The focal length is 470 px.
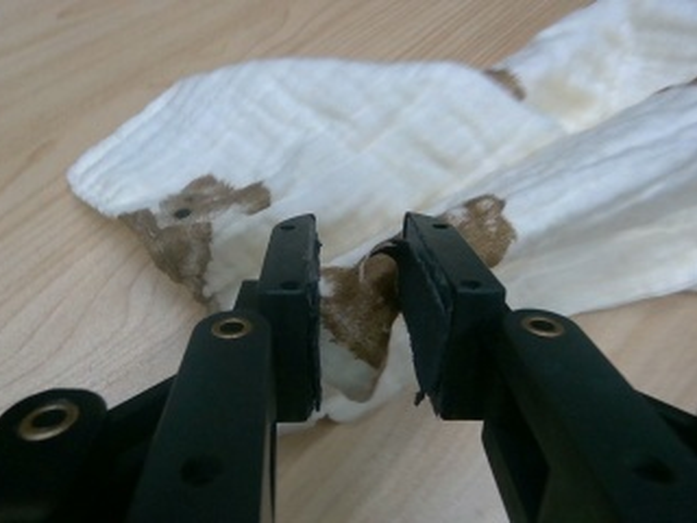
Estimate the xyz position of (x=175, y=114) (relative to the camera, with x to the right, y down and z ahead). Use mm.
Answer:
(-67, -57, 180)

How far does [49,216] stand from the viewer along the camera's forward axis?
159mm

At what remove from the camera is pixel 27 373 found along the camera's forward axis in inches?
5.30

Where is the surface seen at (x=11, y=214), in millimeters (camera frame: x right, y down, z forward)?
(-117, -16, 158)

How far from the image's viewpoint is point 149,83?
191 mm

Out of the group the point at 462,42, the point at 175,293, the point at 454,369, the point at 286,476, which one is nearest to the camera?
the point at 454,369

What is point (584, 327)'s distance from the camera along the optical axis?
0.526 ft

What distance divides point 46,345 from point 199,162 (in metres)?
0.079

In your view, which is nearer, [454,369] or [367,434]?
[454,369]

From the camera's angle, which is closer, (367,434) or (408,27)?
(367,434)

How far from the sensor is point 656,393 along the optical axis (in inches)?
6.03

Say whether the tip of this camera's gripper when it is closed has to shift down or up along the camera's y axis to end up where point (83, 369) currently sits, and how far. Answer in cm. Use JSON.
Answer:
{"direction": "down", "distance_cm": 3.0}

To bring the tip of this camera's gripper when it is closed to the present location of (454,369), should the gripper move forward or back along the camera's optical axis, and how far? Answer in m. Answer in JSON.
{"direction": "back", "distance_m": 0.035}

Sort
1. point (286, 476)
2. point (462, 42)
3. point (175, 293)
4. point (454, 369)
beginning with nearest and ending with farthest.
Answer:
1. point (454, 369)
2. point (286, 476)
3. point (175, 293)
4. point (462, 42)

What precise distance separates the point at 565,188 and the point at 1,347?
0.179 m

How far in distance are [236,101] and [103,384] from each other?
0.113m

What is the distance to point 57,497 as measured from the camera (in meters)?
0.047

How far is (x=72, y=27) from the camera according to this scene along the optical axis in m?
0.202

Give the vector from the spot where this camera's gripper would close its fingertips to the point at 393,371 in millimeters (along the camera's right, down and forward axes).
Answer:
(9, 31, 31)

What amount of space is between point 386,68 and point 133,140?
4.07 inches

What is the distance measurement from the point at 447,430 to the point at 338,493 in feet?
0.120

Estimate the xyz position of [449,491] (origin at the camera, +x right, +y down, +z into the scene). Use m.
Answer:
(0.028, 0.064, 0.133)

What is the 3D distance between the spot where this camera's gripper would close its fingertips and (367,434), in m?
0.055

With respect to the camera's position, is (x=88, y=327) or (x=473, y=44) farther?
(x=473, y=44)

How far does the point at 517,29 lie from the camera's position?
0.759 ft

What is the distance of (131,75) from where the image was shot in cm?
19.3

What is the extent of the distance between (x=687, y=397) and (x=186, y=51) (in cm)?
22.9
